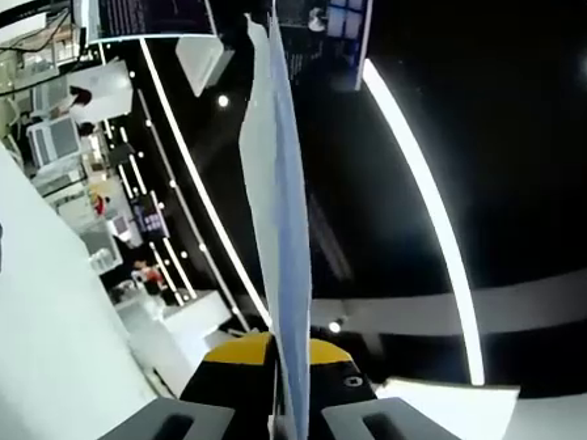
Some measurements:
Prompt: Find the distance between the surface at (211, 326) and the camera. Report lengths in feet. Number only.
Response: 18.2

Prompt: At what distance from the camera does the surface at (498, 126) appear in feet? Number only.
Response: 4.9

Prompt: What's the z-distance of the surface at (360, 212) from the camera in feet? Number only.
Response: 8.8

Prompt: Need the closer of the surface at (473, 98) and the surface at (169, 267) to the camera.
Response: surface at (473, 98)

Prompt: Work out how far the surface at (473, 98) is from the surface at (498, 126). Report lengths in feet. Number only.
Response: 0.9

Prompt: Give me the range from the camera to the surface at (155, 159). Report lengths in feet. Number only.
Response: 18.3

